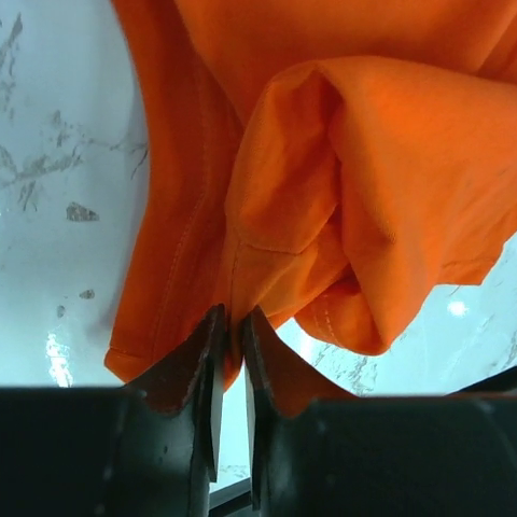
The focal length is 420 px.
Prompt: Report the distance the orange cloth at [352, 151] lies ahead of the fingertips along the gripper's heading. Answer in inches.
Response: 1.0

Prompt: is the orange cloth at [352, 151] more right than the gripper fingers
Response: yes

